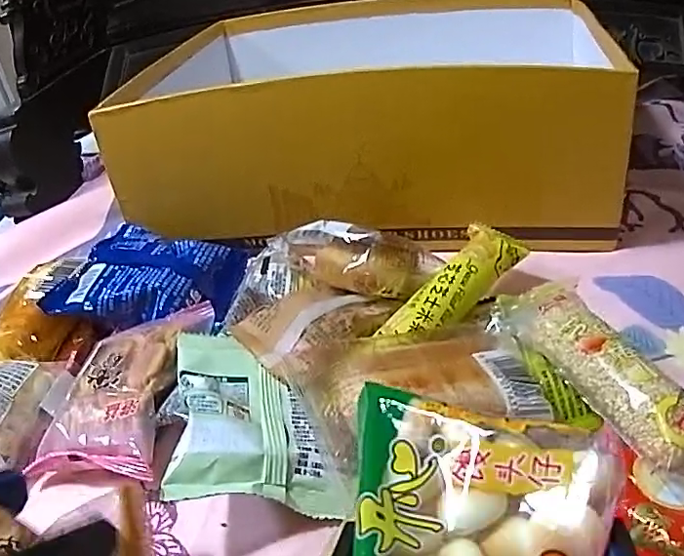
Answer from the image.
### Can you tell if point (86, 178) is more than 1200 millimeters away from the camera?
no

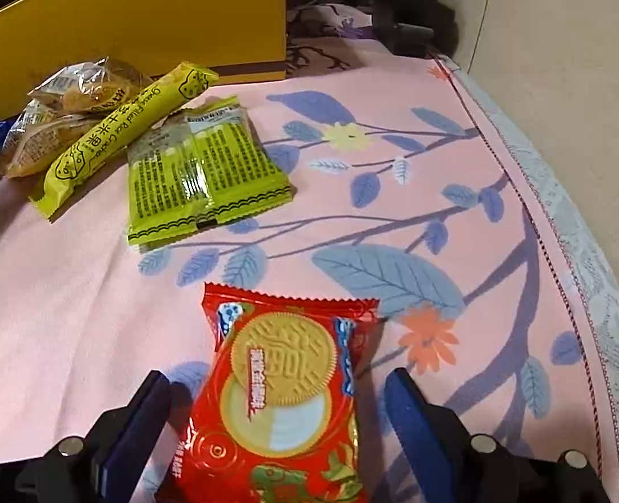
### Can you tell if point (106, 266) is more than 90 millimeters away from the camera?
yes

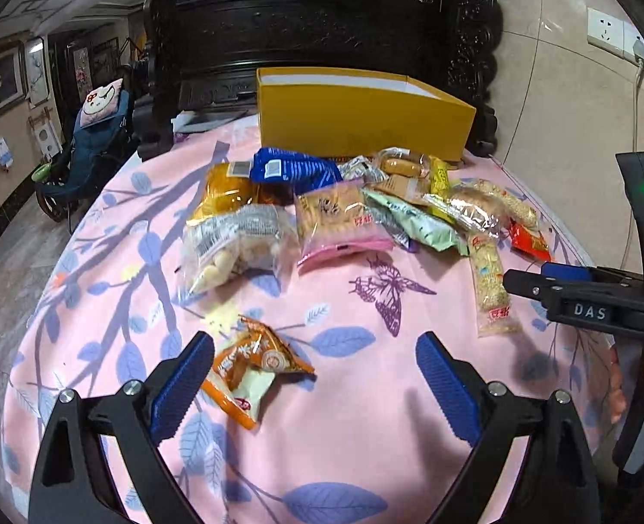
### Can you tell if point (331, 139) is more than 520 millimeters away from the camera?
no

